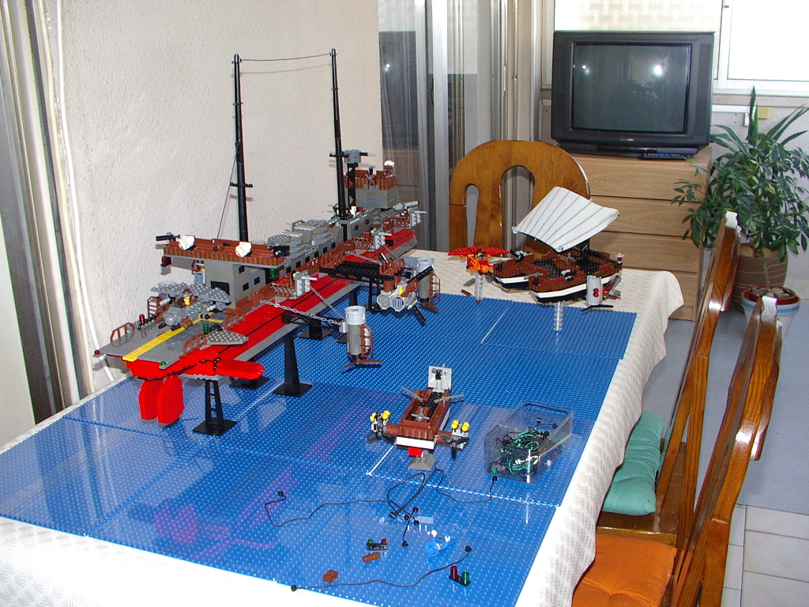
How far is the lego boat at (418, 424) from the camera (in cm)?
120.9
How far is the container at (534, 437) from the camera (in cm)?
120.6
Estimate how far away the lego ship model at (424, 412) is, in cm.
120.9
